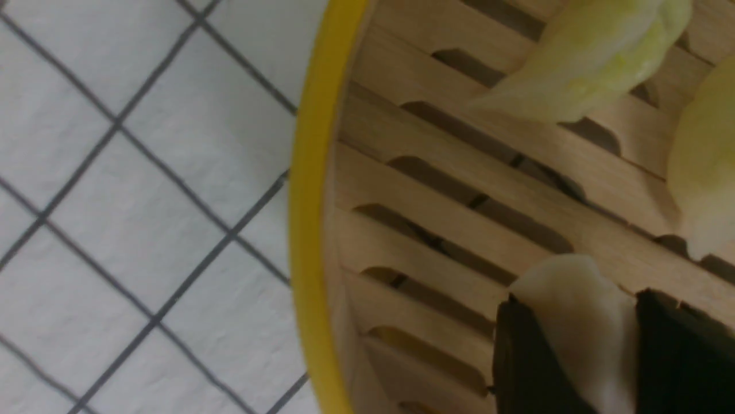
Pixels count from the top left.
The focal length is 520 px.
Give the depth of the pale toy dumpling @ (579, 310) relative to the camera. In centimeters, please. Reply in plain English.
The pale toy dumpling @ (579, 310) is at a depth of 11 cm.
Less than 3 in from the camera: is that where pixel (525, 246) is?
Nope
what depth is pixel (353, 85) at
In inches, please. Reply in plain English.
The estimated depth of pixel (353, 85) from the camera is 5 in.
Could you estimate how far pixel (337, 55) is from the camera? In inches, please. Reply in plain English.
The estimated depth of pixel (337, 55) from the camera is 4 in.
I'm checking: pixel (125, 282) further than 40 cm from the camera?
Nope
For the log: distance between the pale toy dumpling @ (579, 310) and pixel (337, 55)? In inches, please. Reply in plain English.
In the real scene, the pale toy dumpling @ (579, 310) and pixel (337, 55) are separated by 3 in, point to point.
